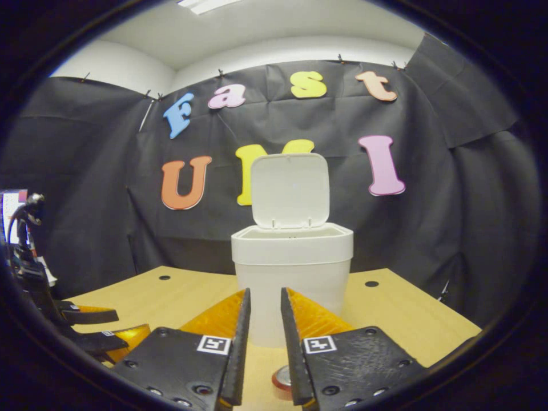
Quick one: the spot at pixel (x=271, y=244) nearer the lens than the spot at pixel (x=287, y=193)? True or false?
True.
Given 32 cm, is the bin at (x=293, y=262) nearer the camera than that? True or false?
True.
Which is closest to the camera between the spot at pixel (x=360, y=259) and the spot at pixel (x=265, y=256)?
The spot at pixel (x=265, y=256).
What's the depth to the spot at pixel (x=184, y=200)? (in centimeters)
81.4 cm.
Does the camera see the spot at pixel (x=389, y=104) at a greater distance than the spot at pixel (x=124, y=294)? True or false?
True.
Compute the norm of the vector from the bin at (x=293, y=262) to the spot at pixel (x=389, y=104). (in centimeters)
95.9 cm.
